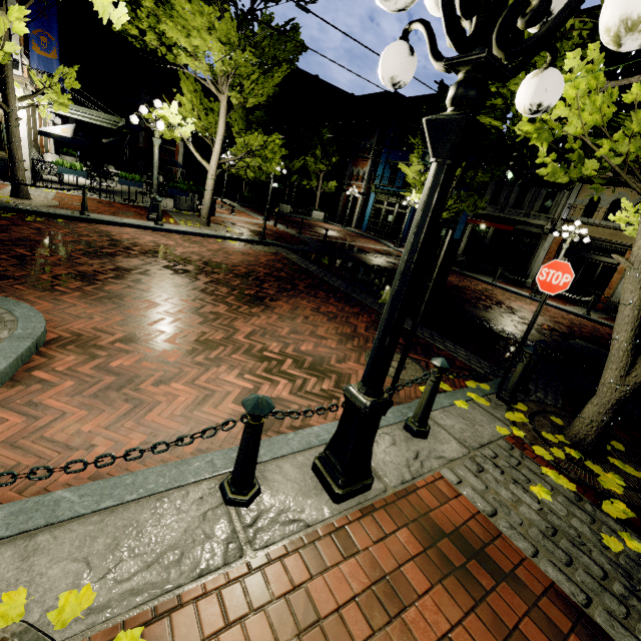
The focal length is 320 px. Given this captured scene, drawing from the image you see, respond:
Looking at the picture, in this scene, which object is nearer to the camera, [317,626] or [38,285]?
[317,626]

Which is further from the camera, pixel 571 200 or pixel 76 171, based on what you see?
pixel 571 200

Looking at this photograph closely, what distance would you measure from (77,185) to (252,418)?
18.4 meters

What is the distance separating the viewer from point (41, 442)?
2498 millimetres

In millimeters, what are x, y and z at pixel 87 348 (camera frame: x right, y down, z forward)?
(-2735, 323, 3764)

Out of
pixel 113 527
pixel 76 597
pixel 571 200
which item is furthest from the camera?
pixel 571 200

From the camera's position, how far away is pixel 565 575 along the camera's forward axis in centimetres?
230

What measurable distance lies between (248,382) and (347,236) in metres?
20.8

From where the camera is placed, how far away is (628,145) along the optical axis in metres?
3.22

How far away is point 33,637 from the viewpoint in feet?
4.68

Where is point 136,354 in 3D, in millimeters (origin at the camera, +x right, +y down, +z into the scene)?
(-2222, 406, 3875)

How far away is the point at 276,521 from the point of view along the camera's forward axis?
219cm

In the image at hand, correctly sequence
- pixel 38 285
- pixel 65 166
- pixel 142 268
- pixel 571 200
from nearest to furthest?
pixel 38 285 < pixel 142 268 < pixel 65 166 < pixel 571 200

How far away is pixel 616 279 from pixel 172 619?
21.6 metres

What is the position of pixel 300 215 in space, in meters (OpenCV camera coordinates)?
(-1.86, -9.99, 30.59)

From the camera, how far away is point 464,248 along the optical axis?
75.1 feet

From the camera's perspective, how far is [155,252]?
8.12m

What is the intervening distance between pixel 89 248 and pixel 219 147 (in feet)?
21.0

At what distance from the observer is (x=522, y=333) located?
9.05m

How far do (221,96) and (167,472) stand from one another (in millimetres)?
12137

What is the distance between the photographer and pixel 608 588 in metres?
2.29

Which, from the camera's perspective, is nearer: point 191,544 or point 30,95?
point 191,544

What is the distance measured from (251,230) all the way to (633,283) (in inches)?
524
